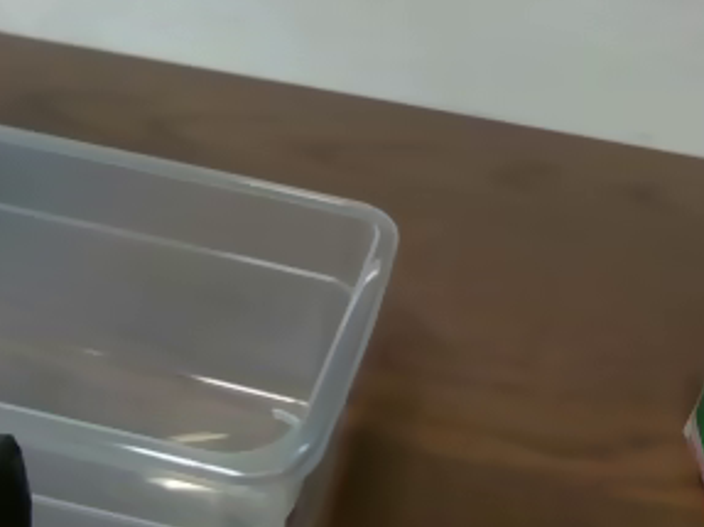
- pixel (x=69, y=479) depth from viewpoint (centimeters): 20.8
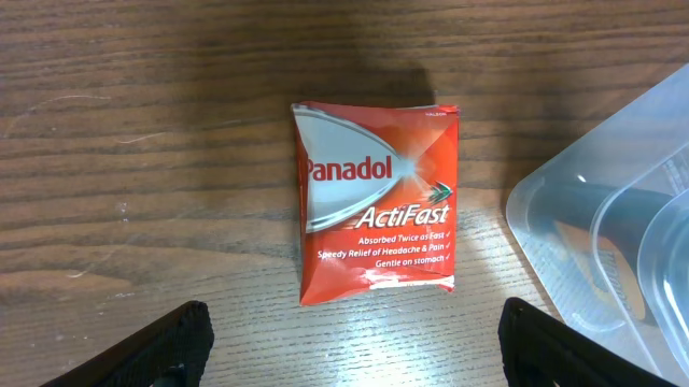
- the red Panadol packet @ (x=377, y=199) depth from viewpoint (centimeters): 14.1
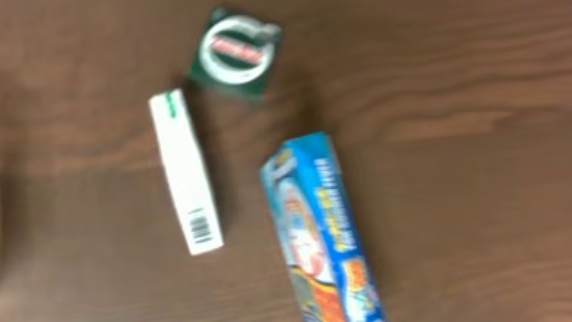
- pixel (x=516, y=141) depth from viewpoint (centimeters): 44.4
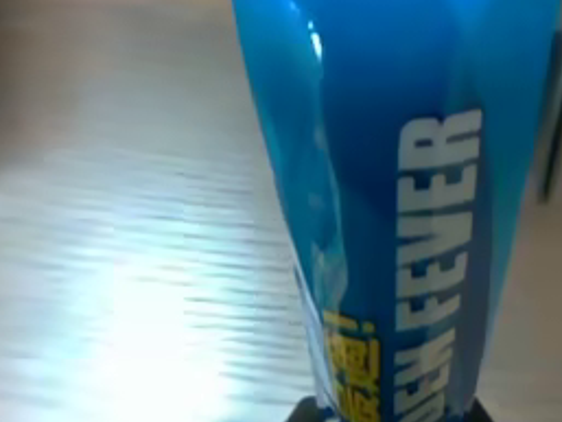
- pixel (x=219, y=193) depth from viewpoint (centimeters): 28.0
